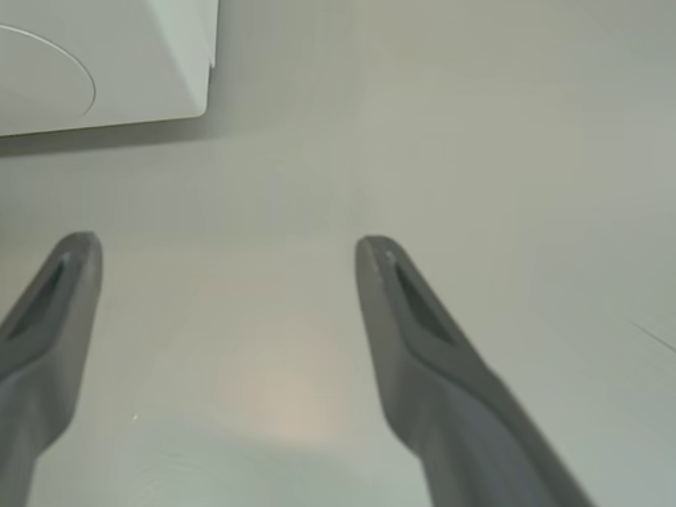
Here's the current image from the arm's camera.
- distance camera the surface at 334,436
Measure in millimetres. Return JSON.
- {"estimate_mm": 339}
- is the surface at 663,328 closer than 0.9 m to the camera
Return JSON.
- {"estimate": true}
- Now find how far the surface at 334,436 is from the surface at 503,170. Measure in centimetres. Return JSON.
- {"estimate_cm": 17.4}
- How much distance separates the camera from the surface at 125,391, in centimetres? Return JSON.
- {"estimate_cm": 35.0}
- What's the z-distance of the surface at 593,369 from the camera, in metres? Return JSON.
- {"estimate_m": 0.349}
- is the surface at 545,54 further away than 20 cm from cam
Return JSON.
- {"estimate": true}
